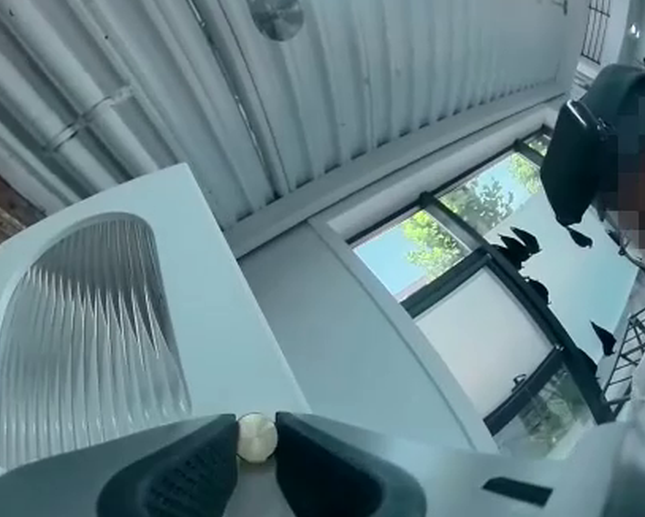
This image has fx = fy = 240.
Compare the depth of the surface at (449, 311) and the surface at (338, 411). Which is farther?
The surface at (449, 311) is further.
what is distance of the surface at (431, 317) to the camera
I'd say 1.60 m.
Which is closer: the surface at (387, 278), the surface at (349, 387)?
The surface at (349, 387).
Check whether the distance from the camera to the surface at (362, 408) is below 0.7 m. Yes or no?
No
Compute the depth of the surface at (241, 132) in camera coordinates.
1.33 m.
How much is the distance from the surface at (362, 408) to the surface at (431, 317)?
Roughly 0.85 m.
